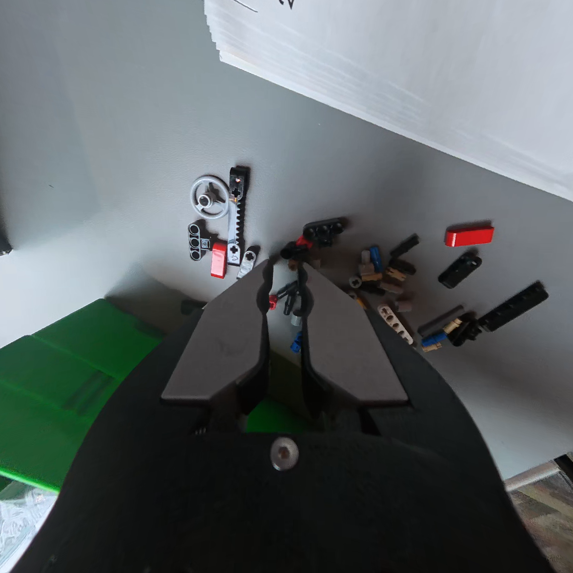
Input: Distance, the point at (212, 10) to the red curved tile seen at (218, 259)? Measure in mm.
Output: 111 mm
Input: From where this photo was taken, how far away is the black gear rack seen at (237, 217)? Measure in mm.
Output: Maybe 136 mm.
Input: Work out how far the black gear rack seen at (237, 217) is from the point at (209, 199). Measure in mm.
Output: Estimated: 17 mm.
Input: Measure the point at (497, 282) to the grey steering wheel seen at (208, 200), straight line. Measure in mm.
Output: Best guess: 181 mm.
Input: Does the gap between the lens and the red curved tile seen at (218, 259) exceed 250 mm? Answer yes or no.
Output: No
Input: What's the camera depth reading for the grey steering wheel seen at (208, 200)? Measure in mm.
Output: I'd estimate 132 mm.
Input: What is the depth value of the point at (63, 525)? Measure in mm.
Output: The point at (63, 525) sits about 44 mm away.
